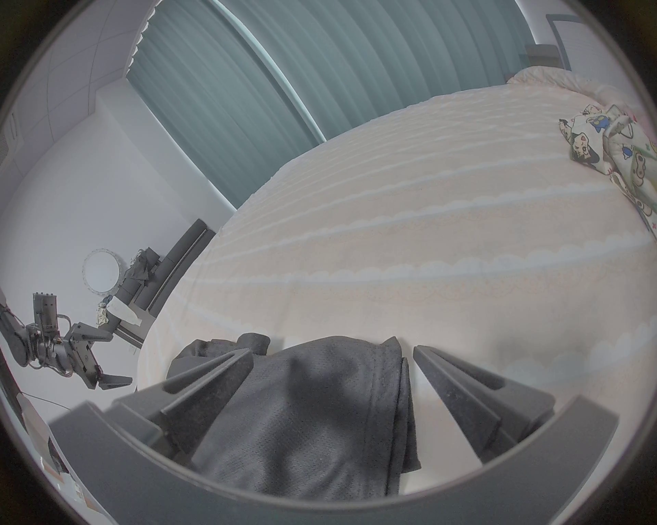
Distance of the point at x=218, y=243 from the lens?
A) 123.6 centimetres
B) 248.8 centimetres
C) 61.4 centimetres
D) 30.5 centimetres
=> C)
Is it the case that the point at x=200, y=145 lies farther from the camera than the point at x=359, y=139?
A) No
B) Yes
=> B)
From the camera, how far is the point at x=399, y=191?
A) 12.0 centimetres
B) 21.7 centimetres
C) 6.6 centimetres
D) 3.7 centimetres
=> B)
Compute the depth of the point at x=469, y=236 in camera coordinates.
A) 12.4 centimetres
B) 21.0 centimetres
C) 7.3 centimetres
=> A)
Tell me how far into the scene the point at x=330, y=179 sits, measured from the camera.
A) 95.9 centimetres
B) 25.0 centimetres
C) 39.1 centimetres
D) 61.3 centimetres
=> C)
Quick one: depth of the point at x=295, y=410?
A) 4.4 centimetres
B) 8.5 centimetres
=> B)
How far is the point at x=218, y=243 from the point at x=399, y=191?
A) 65.2 centimetres
B) 32.6 centimetres
=> A)
